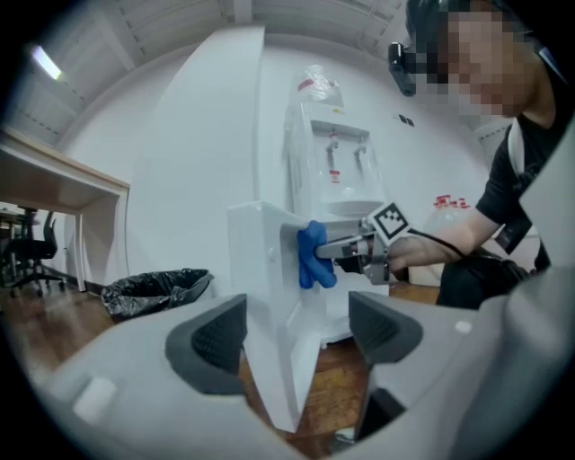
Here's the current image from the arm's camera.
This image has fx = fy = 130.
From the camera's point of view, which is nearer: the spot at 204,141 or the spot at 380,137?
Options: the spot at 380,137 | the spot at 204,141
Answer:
the spot at 204,141
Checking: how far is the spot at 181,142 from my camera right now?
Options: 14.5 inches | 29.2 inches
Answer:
14.5 inches
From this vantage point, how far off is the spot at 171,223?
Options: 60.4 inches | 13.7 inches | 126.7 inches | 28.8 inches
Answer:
13.7 inches
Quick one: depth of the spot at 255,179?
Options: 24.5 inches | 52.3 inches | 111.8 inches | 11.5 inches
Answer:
24.5 inches
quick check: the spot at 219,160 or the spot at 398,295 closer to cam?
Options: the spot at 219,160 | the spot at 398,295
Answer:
the spot at 219,160
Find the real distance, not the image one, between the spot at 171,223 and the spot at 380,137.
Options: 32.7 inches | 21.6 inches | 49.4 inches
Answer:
49.4 inches
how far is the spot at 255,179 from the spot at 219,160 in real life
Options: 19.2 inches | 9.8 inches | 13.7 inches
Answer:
9.8 inches
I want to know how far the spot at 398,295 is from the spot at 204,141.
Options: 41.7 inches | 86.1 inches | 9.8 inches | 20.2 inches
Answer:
41.7 inches
